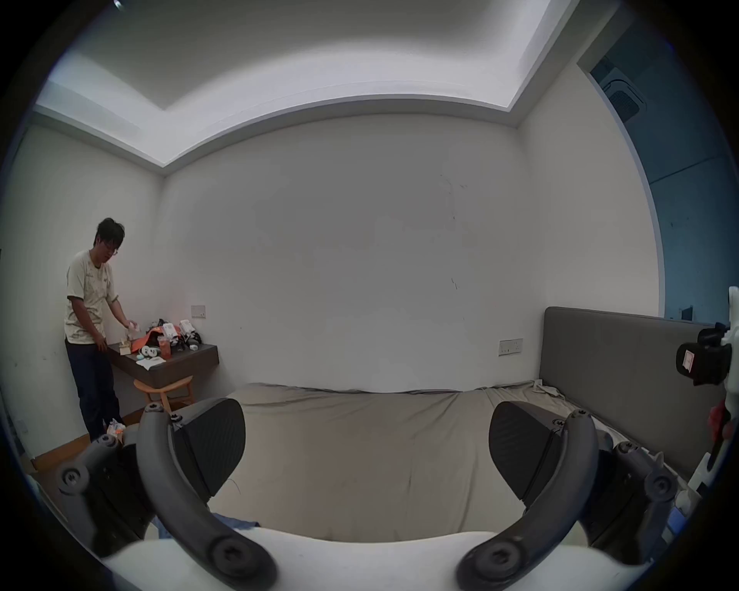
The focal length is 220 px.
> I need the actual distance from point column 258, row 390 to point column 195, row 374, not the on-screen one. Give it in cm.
45.5
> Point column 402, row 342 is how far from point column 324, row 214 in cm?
87.2
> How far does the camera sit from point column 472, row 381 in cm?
119.5
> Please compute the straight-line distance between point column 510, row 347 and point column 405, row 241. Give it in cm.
92.4
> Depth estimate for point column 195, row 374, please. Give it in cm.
107.4
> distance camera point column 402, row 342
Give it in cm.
122.1
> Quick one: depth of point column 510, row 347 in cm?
116.9
